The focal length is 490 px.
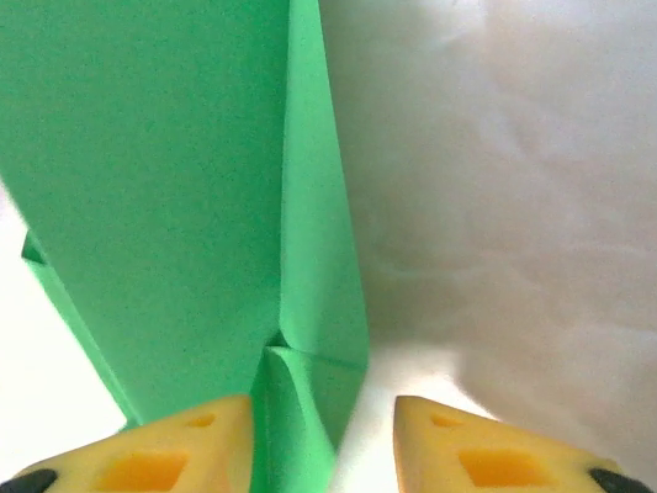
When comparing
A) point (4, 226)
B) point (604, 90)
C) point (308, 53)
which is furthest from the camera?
point (4, 226)

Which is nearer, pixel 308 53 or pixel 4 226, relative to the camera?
pixel 308 53

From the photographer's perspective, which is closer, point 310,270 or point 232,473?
point 232,473

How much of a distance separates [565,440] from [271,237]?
0.235 feet

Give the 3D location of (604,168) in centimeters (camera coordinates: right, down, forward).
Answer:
(4.4, -1.3, 7.8)

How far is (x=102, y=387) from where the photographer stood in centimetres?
20.0

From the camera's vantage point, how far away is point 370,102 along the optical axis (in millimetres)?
101

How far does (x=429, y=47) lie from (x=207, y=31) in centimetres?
4.3

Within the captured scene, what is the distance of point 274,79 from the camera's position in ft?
0.335

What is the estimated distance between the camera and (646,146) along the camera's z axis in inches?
2.92

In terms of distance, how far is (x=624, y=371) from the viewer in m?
0.082

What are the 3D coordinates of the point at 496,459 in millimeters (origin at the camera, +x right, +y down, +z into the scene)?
(25, 32, 73)

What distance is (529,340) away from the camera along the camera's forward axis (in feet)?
0.297

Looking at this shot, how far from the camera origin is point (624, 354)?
0.267ft

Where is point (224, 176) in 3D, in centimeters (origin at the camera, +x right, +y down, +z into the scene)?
(-2.2, -1.5, 10.3)

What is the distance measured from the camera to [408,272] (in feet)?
0.339

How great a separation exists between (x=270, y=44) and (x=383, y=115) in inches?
1.09

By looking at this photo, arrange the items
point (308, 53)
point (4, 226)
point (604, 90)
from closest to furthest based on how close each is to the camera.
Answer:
point (604, 90)
point (308, 53)
point (4, 226)

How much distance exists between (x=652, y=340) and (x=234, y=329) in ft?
0.269

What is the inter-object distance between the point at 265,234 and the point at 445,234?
0.132 ft

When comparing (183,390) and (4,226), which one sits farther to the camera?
(4,226)

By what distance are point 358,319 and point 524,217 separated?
41 millimetres

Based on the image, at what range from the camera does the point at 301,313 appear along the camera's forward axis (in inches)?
4.39
